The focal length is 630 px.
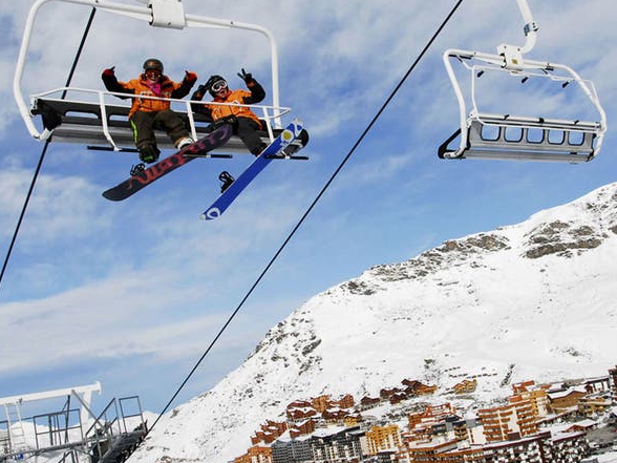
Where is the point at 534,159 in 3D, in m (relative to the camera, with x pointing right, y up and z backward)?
(2.21, 0.71, -6.16)

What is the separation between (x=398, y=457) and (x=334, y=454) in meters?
15.2

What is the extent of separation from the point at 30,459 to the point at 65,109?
29.4 ft

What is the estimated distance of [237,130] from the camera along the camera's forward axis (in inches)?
254

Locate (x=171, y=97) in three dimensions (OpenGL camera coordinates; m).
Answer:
(-1.44, 1.41, -6.64)

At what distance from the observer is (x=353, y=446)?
2403 inches

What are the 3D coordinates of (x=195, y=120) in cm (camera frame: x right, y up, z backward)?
(-120, 118, -673)

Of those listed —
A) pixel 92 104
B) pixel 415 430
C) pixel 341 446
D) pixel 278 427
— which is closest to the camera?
pixel 92 104

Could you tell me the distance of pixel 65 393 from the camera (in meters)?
12.2

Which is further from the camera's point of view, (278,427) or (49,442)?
(278,427)

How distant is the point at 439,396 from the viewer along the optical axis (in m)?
72.9

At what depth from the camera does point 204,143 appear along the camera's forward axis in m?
6.09

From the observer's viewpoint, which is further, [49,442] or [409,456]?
[409,456]

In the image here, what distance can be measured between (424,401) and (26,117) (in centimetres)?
7188

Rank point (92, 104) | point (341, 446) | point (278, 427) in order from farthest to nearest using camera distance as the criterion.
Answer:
point (278, 427), point (341, 446), point (92, 104)

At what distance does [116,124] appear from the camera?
6.01 meters

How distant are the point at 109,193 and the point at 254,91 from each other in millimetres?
2040

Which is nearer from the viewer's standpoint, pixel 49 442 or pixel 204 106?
pixel 204 106

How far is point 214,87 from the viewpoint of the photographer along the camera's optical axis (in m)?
6.90

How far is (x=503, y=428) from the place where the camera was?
161ft

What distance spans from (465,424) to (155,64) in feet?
170

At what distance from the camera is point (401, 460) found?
49.2 m

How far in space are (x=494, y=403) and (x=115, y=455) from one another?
184 feet
